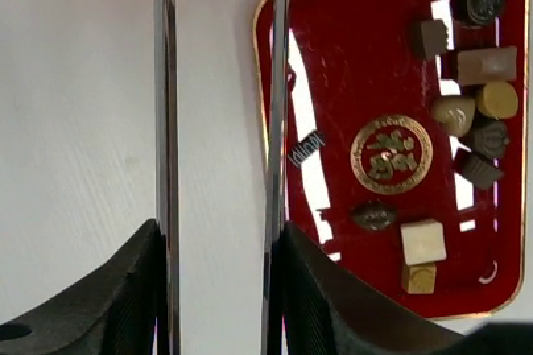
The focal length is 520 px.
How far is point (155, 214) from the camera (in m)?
0.369
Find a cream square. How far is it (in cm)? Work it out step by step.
Location: (424, 247)
Edge pixels: (402, 245), (444, 239)
Size in the image = √((444 - 402)² + (245 - 239)²) = 42 px
Actual size ≈ 2.8 cm
Depth = focal length × actual size / size in the image = 520 × 2.8 / 42 = 34.7 cm
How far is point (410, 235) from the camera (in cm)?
34.8
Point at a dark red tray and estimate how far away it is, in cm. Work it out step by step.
Location: (356, 75)
Edge pixels: (287, 133), (525, 137)
Size in the image = √((525 - 287)² + (137 - 133)²) = 238 px
Actual size ≈ 15.2 cm
Depth = focal length × actual size / size in the image = 520 × 15.2 / 238 = 33.2 cm
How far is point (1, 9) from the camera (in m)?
0.335
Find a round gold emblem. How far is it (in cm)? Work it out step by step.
Location: (392, 148)
Edge pixels: (351, 155), (432, 155)
Size in the image = 432 - 351 = 81 px
Actual size ≈ 5.4 cm
Depth = focal length × actual size / size in the image = 520 × 5.4 / 81 = 34.7 cm
